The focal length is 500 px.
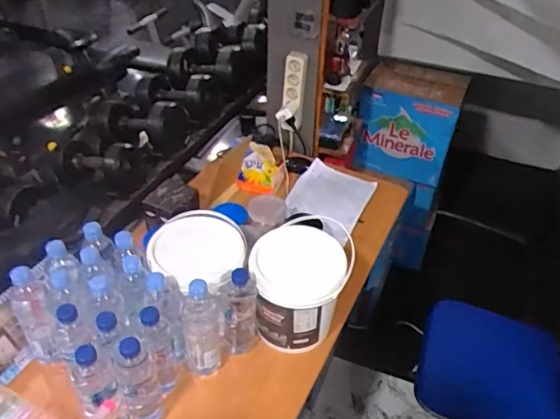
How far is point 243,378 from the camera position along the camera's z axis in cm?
103.4

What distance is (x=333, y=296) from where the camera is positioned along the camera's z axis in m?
0.96

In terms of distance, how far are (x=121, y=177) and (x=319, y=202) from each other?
596 millimetres

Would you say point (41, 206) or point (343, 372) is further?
point (343, 372)

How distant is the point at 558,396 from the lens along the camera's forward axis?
5.079 ft

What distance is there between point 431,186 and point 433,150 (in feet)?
0.58

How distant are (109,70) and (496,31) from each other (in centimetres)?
153.5

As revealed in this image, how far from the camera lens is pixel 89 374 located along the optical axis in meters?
0.86

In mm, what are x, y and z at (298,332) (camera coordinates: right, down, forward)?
(39, 256, 1028)

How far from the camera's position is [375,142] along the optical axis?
6.902 feet

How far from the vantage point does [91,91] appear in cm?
247.1

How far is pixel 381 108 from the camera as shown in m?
1.98

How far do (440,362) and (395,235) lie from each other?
2.260 feet

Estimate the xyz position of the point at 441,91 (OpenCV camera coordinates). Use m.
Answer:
(0.658, -0.479, 2.010)

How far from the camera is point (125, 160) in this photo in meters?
1.40

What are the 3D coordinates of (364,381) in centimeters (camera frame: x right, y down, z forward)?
(34.2, 69.7, 198.4)

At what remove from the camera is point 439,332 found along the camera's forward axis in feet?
5.35

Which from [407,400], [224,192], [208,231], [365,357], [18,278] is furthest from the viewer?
[365,357]

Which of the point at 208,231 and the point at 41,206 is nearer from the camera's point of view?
the point at 208,231

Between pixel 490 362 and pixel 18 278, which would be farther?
pixel 490 362

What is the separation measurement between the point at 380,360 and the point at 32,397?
1623mm

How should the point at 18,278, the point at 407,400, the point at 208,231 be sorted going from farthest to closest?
the point at 407,400, the point at 208,231, the point at 18,278

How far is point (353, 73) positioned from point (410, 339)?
1.24m
